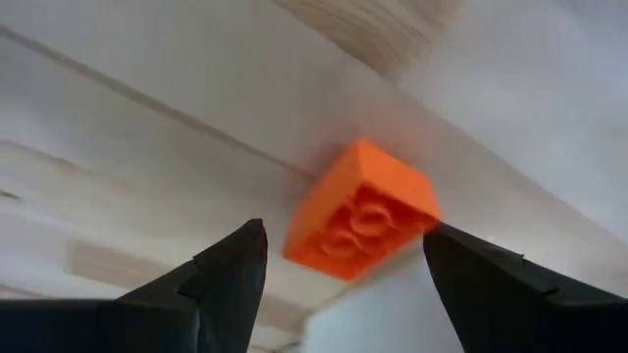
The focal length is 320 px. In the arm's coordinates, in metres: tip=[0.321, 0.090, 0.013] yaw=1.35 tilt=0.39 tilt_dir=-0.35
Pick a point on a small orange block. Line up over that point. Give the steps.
Small orange block: pixel (367, 210)
Going straight down, the gripper lands at: (350, 233)
Error right in the picture ~ 0.005 m
Error up in the picture ~ 0.016 m
Picture right, in the arm's axes = (cos(yaw), sin(yaw)) = (cos(1.35), sin(1.35)) = (0.219, 0.976)
Picture up, in the arm's axes = (-sin(yaw), cos(yaw)) = (-0.976, 0.219)
Move = error right * picture right + error up * picture up = 0.005 * (0.219, 0.976) + 0.016 * (-0.976, 0.219) = (-0.015, 0.008) m
Target = tip + move = (0.321, 0.090) + (-0.015, 0.008) = (0.306, 0.098) m
Distance to move = sqrt((-0.015)**2 + 0.008**2) = 0.017 m
Already lined up (within 0.02 m)? 0.017 < 0.02, so yes
